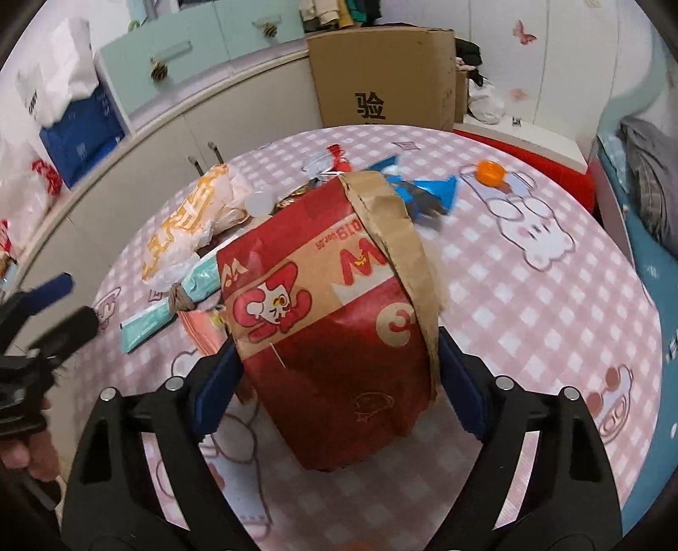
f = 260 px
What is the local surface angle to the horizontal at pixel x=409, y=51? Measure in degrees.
85 degrees

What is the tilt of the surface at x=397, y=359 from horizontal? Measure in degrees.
46 degrees

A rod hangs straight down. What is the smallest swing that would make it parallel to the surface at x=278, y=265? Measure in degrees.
62 degrees

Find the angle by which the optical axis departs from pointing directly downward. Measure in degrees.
36 degrees

